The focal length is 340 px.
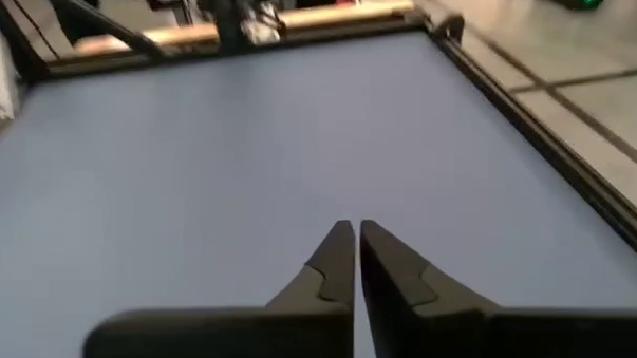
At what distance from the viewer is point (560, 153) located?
1.231 ft

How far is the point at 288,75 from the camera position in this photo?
0.575 meters

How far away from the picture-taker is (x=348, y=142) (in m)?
0.438

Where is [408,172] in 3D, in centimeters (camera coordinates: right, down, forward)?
(10.2, -0.7, 39.2)

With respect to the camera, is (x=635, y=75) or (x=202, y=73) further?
(x=635, y=75)

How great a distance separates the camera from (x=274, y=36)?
64.3 centimetres

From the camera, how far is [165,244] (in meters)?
0.345

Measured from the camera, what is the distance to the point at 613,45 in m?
2.265

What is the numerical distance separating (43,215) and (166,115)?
0.672 ft

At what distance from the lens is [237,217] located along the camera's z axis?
0.364m

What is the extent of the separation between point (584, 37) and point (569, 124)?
109.3 cm

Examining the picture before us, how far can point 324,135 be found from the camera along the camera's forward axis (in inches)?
17.79

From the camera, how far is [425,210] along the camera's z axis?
352mm

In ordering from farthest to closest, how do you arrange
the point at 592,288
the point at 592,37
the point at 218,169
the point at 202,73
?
the point at 592,37 > the point at 202,73 > the point at 218,169 > the point at 592,288

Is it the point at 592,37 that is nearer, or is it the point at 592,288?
the point at 592,288

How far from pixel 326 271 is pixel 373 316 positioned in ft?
0.070

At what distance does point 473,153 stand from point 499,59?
223.1 centimetres

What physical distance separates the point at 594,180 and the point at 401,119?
22.0 cm

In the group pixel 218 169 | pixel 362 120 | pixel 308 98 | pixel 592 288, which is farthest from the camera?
pixel 308 98

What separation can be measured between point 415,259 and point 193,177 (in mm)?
375

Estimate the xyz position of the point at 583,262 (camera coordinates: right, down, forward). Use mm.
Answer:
(231, 73, 298)

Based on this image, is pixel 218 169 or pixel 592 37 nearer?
pixel 218 169

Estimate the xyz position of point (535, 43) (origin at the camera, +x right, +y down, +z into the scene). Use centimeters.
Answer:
(149.1, -93.1, 236.7)
